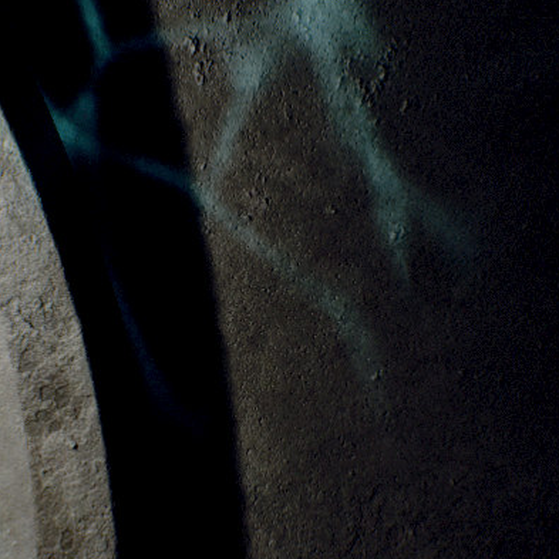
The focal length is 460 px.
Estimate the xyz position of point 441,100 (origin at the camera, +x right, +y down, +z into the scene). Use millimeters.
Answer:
(429, -473, 1293)

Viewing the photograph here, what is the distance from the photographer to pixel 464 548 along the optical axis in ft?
3.71

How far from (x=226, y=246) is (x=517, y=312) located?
83cm

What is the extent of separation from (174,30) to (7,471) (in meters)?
1.55

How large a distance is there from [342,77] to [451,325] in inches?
29.4

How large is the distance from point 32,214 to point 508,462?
1.45 m

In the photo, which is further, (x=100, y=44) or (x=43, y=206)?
(x=100, y=44)

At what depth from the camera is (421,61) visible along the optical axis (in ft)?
4.22

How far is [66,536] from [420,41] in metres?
1.65

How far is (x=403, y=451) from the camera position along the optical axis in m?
1.24

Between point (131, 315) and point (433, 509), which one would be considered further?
point (131, 315)

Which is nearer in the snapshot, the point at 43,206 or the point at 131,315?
the point at 43,206

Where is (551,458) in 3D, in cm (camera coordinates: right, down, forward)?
(67, 45, 115)

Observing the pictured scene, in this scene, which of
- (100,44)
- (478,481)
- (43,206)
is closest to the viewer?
(478,481)

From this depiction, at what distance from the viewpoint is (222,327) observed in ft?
4.63

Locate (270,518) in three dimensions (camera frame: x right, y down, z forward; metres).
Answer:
(-0.03, 0.69, 1.26)

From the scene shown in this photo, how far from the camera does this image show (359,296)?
134cm

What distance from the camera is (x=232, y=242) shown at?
1.41 m

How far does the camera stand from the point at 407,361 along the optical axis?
129cm

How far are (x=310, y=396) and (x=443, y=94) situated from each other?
0.90 metres

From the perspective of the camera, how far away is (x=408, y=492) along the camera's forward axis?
120 cm

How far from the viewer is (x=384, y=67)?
1.30 m

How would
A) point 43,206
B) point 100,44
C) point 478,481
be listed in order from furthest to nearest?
point 100,44 > point 43,206 > point 478,481
